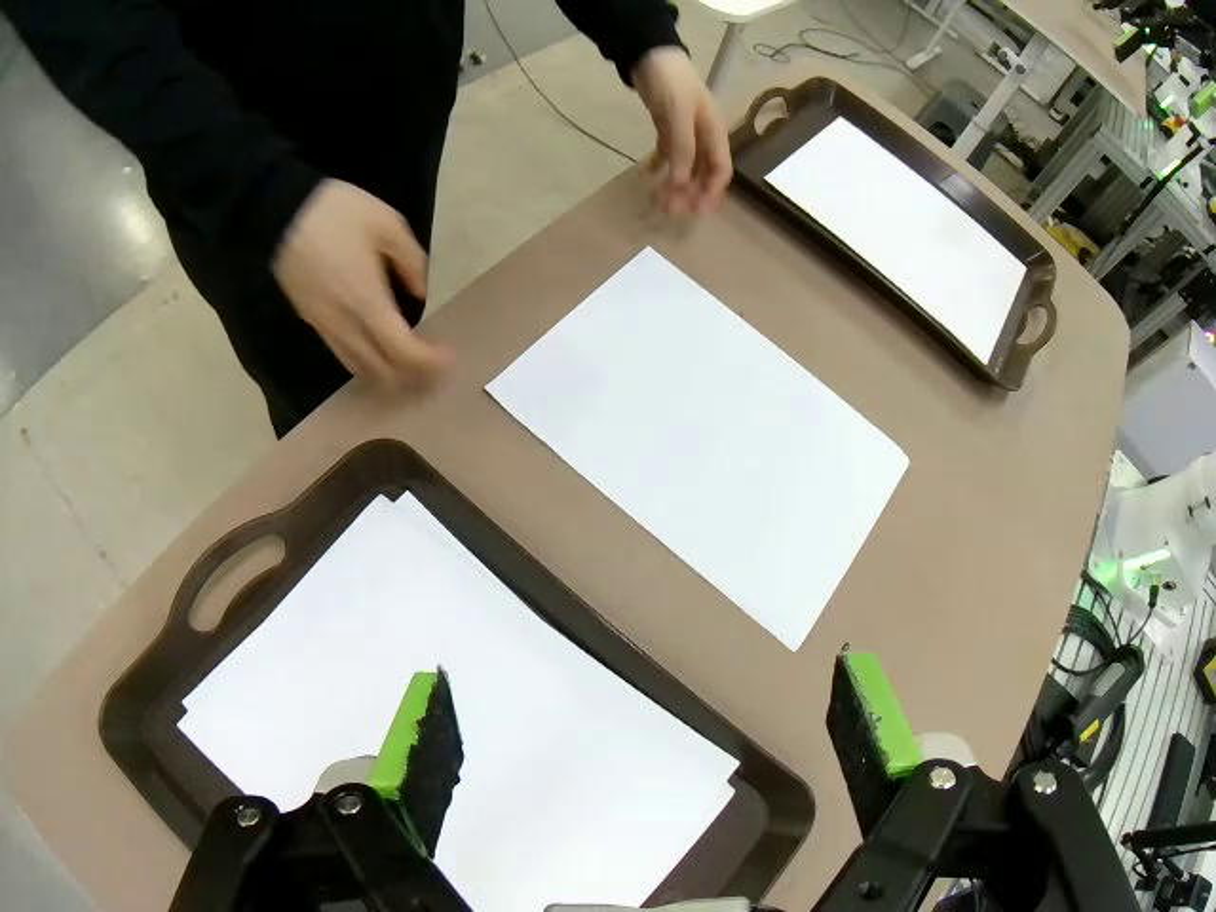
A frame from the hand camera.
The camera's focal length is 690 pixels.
What would the white paper at <665, 399> measure tip to tip? Use a full sentence. Answer: The real-world length of the white paper at <665, 399> comes to approximately 29.5cm.
Please tell me whether the white sheet at <580, 774> or the white paper at <665, 399> is farther from the camera. Use a full sentence. Answer: Checking the white sheet at <580, 774> against the white paper at <665, 399>, the farther from the camera turns out to be the white paper.
Where along the depth axis is the tray at <757, 831>, counting from the camera? Use a full sentence. Answer: The camera sees the tray at <757, 831> at a depth of 40.4cm.
